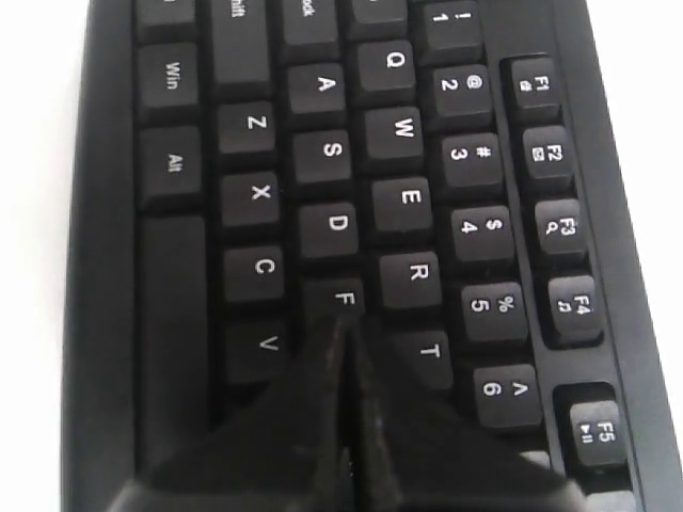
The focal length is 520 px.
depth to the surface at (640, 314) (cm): 13
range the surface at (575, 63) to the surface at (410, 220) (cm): 6
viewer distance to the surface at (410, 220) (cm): 13
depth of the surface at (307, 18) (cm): 14
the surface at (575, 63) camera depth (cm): 14
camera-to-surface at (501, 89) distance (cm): 14
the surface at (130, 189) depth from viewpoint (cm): 14
